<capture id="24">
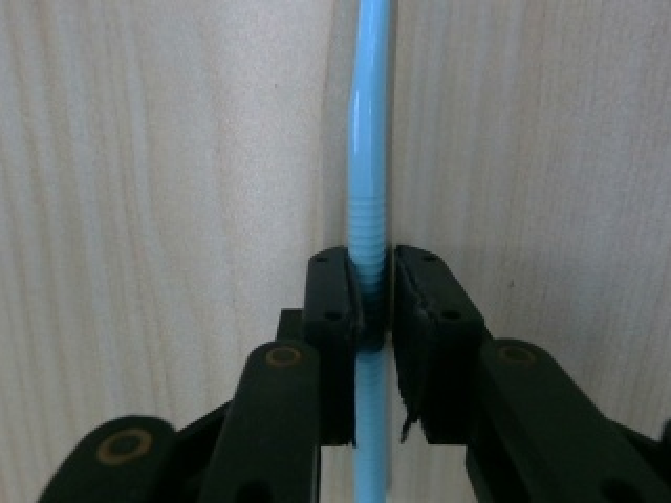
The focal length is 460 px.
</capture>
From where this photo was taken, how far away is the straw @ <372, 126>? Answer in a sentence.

The photo places the straw @ <372, 126> at a depth of 9.9 cm.

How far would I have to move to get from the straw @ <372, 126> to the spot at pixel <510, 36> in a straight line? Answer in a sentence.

The Euclidean distance from the straw @ <372, 126> to the spot at pixel <510, 36> measures 3.4 cm.

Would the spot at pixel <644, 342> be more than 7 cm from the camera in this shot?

Yep.

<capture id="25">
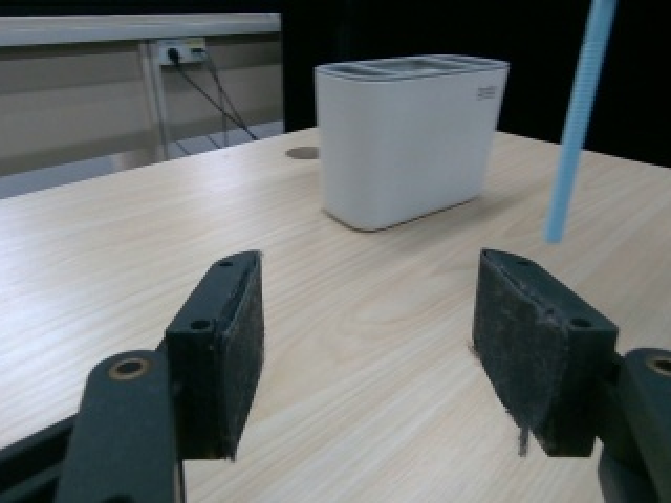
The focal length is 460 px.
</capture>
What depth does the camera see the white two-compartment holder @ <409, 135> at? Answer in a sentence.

From the lens, the white two-compartment holder @ <409, 135> is about 32.1 cm away.

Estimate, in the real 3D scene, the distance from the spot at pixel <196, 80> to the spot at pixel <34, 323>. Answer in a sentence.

From the spot at pixel <196, 80> to the spot at pixel <34, 323> it is 155.7 cm.

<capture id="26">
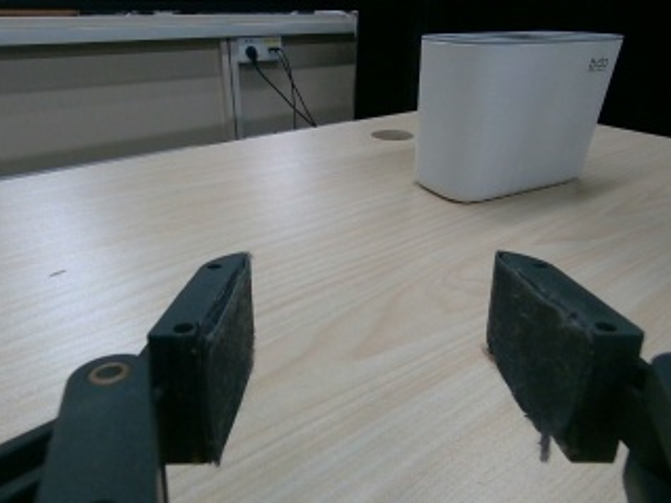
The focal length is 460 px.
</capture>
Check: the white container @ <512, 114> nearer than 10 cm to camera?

Nope.

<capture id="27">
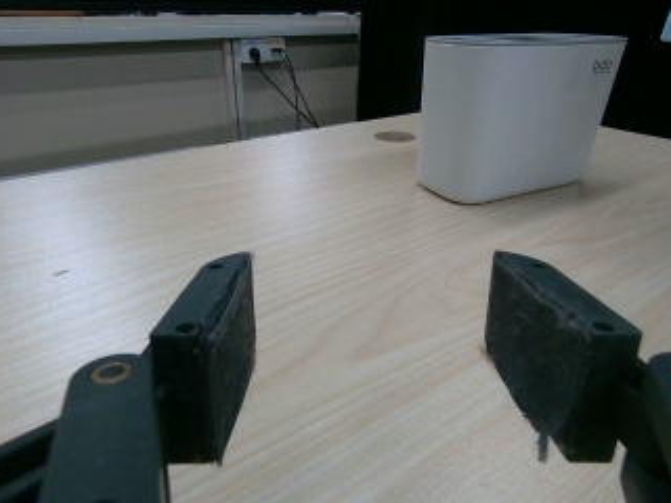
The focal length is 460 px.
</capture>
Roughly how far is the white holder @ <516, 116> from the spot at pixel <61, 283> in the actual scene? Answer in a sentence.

The direct distance between the white holder @ <516, 116> and the spot at pixel <61, 283> works out to 30.4 cm.

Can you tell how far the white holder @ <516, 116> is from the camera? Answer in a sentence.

The distance between the lens and the white holder @ <516, 116> is 31.7 cm.

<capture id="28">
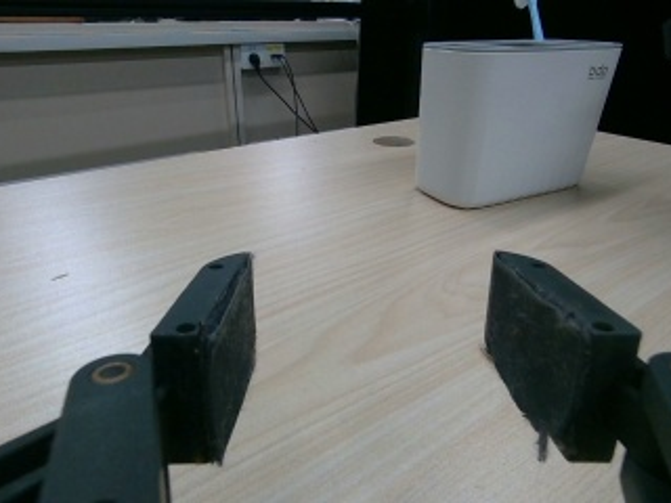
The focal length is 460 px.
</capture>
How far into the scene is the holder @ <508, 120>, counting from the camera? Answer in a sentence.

The distance between the lens and the holder @ <508, 120> is 31.7 cm.

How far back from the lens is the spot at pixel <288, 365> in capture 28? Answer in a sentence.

Measured from the camera, the spot at pixel <288, 365> in capture 28 is 19.3 cm away.

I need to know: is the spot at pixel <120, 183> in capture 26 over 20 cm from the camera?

Yep.

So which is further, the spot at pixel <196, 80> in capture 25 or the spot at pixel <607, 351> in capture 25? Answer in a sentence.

Between the spot at pixel <196, 80> in capture 25 and the spot at pixel <607, 351> in capture 25, the more distant from the lens is the spot at pixel <196, 80> in capture 25.

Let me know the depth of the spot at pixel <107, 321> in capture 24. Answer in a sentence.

The range from the camera to the spot at pixel <107, 321> in capture 24 is 12.0 cm.

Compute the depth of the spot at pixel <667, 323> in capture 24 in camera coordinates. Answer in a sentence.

Seen from the camera, the spot at pixel <667, 323> in capture 24 lies at a depth of 10.8 cm.

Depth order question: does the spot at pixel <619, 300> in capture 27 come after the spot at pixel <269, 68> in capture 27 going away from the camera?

Nope.

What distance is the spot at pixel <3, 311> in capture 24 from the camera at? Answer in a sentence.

The distance between the lens and the spot at pixel <3, 311> in capture 24 is 12.1 cm.

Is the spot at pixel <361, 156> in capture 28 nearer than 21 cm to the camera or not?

Nope.

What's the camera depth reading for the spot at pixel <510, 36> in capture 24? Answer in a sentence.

The z-distance from the camera to the spot at pixel <510, 36> in capture 24 is 9.5 cm.

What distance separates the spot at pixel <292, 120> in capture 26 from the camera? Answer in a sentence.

The distance between the lens and the spot at pixel <292, 120> in capture 26 is 180.9 cm.

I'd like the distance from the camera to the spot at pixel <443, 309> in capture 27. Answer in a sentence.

Measured from the camera, the spot at pixel <443, 309> in capture 27 is 22.8 cm away.

